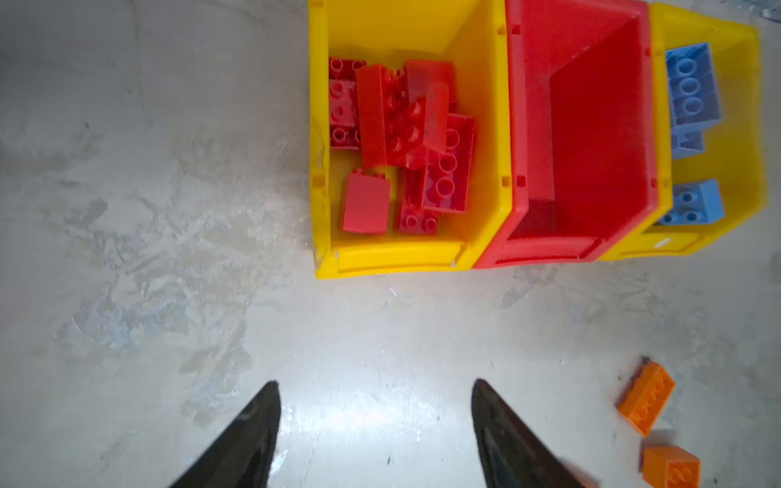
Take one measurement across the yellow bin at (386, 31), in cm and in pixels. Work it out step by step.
Actual size ~ 12.0 cm
Edges: (310, 139), (509, 137)
Size in pixels = sqrt((509 - 310)**2 + (139 - 137)**2) = 199 px
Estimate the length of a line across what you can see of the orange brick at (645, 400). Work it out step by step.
Actual size ~ 6.5 cm
Edges: (630, 424), (665, 370)
Size in pixels = sqrt((665 - 630)**2 + (424 - 370)**2) = 64 px
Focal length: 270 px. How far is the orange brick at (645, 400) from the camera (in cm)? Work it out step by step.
Distance = focal length * actual size / size in pixels = 270 * 6.5 / 64 = 27.4 cm
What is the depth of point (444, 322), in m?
0.24
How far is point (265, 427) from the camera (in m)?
0.07
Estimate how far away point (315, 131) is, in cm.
14.3
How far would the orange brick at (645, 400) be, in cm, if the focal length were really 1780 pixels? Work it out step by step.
Distance = focal length * actual size / size in pixels = 1780 * 6.5 / 64 = 180.8 cm
